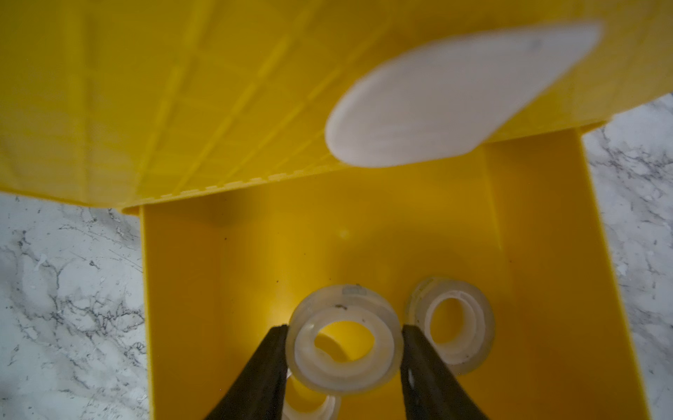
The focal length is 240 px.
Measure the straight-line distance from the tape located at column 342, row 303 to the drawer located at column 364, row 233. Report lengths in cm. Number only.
6.3
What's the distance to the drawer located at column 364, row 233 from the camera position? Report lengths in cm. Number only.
14.8
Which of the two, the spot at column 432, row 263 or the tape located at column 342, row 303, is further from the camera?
spot at column 432, row 263
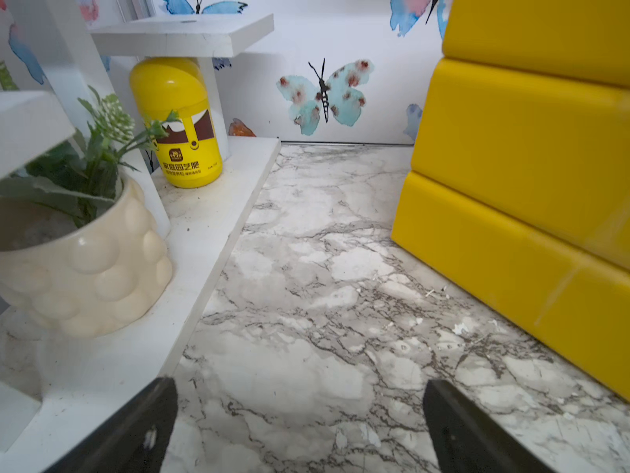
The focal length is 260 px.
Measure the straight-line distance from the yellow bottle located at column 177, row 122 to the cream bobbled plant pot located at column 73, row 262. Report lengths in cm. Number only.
17.8
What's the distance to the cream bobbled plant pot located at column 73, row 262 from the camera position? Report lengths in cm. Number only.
14.6
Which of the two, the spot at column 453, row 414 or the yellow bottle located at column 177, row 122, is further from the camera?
yellow bottle located at column 177, row 122
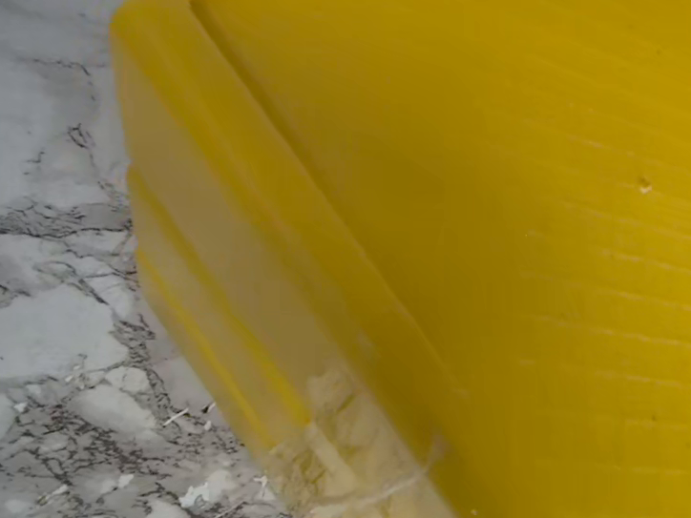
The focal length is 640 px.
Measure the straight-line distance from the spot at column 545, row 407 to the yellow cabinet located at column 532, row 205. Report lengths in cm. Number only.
4.6
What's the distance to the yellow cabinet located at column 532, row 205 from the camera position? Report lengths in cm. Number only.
15.4
